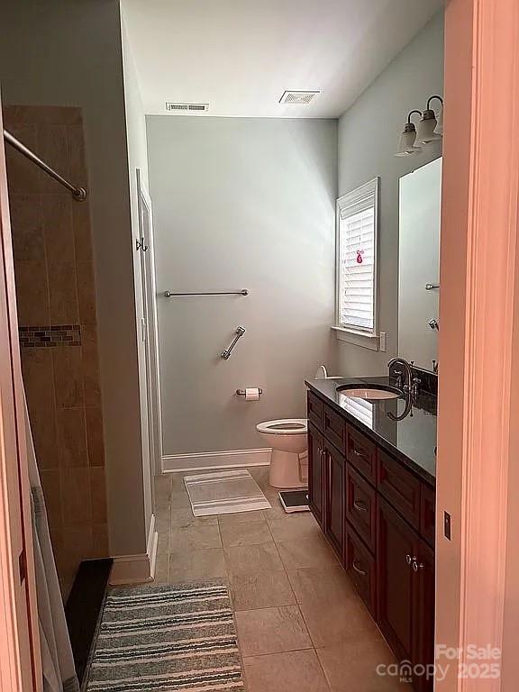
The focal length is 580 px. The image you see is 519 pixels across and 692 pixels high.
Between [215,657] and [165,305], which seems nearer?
[215,657]

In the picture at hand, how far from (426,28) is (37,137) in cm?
198

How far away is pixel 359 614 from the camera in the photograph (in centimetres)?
261

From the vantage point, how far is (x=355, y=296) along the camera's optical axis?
4.23 m

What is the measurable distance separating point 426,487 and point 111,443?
1692 millimetres

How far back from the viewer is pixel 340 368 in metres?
4.65

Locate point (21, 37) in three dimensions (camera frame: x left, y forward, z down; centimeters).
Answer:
(109, 267, -141)

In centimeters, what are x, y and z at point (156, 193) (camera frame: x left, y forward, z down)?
(77, 438, -115)

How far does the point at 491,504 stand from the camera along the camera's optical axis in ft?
3.83

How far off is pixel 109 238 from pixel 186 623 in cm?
179

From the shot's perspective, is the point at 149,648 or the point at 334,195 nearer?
the point at 149,648

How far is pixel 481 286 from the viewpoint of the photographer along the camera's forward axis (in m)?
1.12

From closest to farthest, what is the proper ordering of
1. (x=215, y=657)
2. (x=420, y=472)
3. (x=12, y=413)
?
(x=12, y=413), (x=420, y=472), (x=215, y=657)

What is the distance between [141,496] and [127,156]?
5.47 ft

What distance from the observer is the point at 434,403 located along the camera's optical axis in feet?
9.11

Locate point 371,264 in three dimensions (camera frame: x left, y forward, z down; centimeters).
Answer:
(-75, 388, -54)

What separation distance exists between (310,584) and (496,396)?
2052mm

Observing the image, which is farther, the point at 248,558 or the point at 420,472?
the point at 248,558

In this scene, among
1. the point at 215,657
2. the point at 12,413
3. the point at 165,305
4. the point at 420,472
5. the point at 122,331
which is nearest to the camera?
the point at 12,413

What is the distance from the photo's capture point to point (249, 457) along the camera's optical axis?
472cm

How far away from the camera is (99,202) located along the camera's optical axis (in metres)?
2.78

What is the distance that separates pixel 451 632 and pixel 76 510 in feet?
7.04

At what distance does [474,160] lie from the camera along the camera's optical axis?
1.11 m
